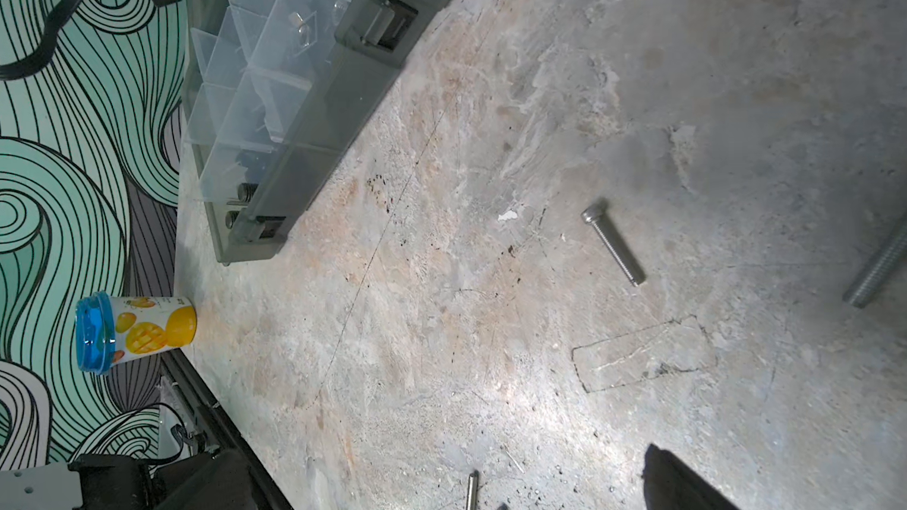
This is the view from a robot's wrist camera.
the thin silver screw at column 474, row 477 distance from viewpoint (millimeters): 218
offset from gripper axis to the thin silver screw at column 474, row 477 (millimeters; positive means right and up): +21, -114
